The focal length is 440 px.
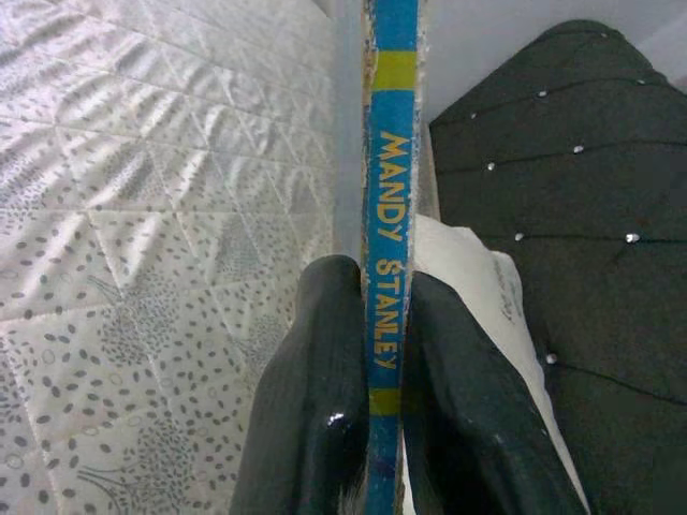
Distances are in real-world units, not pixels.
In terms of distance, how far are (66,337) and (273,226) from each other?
0.314 metres

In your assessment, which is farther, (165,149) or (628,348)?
(628,348)

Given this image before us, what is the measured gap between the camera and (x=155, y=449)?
0.370 meters

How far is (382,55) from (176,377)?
41.3 cm

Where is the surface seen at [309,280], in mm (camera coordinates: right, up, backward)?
(-8, -4, -86)

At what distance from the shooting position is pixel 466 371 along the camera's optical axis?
64 mm

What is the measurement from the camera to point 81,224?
415mm

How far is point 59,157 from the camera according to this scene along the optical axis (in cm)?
43.0

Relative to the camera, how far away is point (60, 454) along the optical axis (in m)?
0.321

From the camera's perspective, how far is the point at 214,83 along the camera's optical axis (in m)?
0.682

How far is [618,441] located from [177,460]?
57.3cm

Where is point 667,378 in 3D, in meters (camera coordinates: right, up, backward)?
(0.440, -0.166, -0.604)

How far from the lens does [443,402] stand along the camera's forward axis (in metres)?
0.061

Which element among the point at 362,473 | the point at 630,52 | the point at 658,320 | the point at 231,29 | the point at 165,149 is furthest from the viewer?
the point at 630,52

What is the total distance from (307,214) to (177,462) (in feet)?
1.371

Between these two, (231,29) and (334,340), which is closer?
(334,340)

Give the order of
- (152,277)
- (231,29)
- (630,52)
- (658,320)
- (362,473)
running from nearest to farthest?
(362,473) < (152,277) < (658,320) < (231,29) < (630,52)

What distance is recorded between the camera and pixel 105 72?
527mm

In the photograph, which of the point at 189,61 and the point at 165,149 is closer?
the point at 165,149

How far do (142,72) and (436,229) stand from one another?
0.497 meters

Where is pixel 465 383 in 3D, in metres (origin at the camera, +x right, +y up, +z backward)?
(0.017, -0.018, -0.062)

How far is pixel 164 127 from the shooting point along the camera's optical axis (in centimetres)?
55.7

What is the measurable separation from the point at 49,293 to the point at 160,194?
17.3 centimetres
